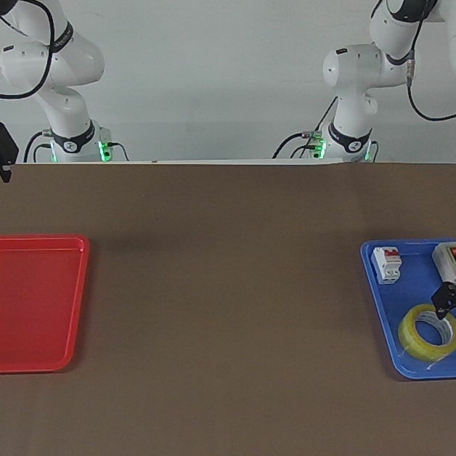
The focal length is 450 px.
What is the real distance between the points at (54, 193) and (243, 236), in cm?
51.2
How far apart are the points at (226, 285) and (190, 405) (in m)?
0.28
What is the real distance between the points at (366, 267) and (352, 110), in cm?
46.5
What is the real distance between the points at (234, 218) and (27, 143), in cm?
75.9
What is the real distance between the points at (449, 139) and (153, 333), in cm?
176.4
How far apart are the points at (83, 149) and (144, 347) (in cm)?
67.0
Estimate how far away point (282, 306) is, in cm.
99.0
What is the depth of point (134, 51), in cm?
162.1
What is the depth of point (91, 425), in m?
0.84
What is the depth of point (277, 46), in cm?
162.9
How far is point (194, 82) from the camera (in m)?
1.74
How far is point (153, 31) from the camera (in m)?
1.56
